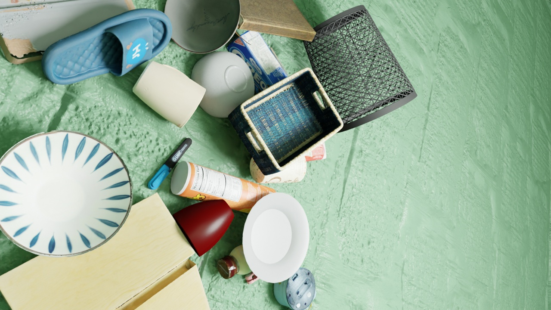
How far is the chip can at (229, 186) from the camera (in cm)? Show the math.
Opposite edges: (176, 165), (274, 192)
True size across the line of sight ~ 19.5 cm
Apparent size = sqrt((274 - 176)**2 + (192 - 165)**2) = 102 px
Focal length ~ 390 px
Distance = focal length * true size / apparent size = 390 * 19.5 / 102 = 74.6 cm
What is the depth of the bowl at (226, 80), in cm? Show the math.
Opposite edges: (222, 51), (222, 117)
True size across the line of sight ~ 13.3 cm
Apparent size = 117 - 51 = 66 px
Distance = focal length * true size / apparent size = 390 * 13.3 / 66 = 78.6 cm
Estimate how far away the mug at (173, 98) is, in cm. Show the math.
Opposite edges: (141, 73), (195, 110)
True size across the line of sight ~ 11.6 cm
Apparent size = sqrt((195 - 141)**2 + (110 - 73)**2) = 65 px
Distance = focal length * true size / apparent size = 390 * 11.6 / 65 = 69.6 cm
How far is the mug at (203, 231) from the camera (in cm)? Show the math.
Opposite edges: (184, 236), (229, 206)
True size across the line of sight ~ 9.7 cm
Apparent size = sqrt((229 - 184)**2 + (236 - 206)**2) = 54 px
Distance = focal length * true size / apparent size = 390 * 9.7 / 54 = 70.1 cm
